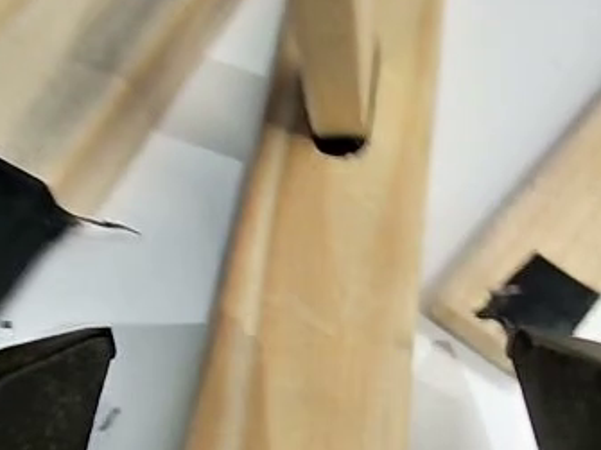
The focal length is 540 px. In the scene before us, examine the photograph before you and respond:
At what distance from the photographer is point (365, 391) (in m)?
0.09

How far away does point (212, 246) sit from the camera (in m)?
0.13

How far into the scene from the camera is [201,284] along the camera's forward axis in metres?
0.12

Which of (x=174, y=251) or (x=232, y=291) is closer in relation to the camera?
(x=232, y=291)

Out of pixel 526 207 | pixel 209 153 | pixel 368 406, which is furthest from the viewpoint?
pixel 209 153

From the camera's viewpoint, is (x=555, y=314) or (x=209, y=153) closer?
(x=555, y=314)

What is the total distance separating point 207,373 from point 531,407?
0.06m

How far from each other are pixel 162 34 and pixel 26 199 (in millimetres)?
51

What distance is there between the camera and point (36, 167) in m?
0.12

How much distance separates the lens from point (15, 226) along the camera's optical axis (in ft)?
0.40

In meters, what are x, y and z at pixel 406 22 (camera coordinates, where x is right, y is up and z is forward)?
(0.025, 0.047, 0.135)

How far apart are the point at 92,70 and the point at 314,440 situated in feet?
0.33

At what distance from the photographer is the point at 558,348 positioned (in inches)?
3.16

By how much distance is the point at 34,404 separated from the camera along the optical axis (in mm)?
74

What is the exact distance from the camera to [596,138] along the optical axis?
4.79 inches

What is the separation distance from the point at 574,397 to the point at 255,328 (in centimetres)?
5.6

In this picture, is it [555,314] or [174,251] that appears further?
[174,251]

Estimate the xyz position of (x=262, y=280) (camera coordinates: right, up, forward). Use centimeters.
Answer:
(-0.7, -1.1, 10.6)

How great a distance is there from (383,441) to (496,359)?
0.03 metres

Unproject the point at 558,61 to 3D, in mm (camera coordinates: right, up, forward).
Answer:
(69, 43, 151)

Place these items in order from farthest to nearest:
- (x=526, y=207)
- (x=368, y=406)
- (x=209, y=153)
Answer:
(x=209, y=153)
(x=526, y=207)
(x=368, y=406)

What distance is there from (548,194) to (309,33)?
2.43 inches

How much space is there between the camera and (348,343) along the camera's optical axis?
0.10 meters
